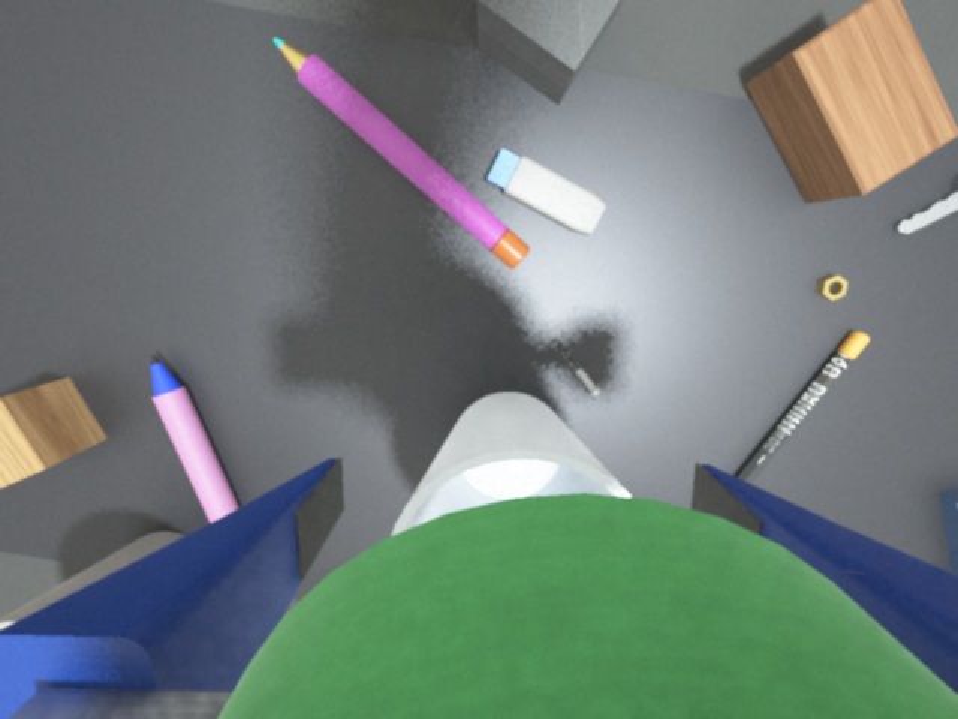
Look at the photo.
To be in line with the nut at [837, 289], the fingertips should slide 0.150 meters right.
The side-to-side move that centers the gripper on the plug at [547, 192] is 0.016 meters right.
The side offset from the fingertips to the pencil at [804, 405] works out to 0.140 meters right.
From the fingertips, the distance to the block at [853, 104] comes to 0.180 meters.
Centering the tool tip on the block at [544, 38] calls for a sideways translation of 0.011 meters right.
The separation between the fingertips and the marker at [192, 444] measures 0.174 meters.
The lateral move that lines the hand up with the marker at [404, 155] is 0.042 meters left.
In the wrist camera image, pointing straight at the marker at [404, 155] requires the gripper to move up.
